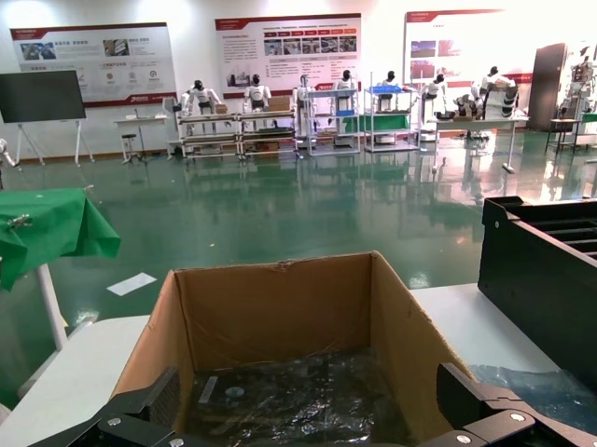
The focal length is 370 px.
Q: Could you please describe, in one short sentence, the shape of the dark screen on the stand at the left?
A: The screen is rectangular.
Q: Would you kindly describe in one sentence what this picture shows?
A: A gripper is positioned over an open cardboard box on a white table, in a large room with a shiny green floor, with robots and work tables along the back wall.
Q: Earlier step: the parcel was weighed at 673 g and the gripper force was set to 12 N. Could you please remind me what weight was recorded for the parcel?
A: It was 673 g.
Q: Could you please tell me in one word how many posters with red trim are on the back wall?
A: Three
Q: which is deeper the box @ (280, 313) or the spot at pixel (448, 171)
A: spot at pixel (448, 171)
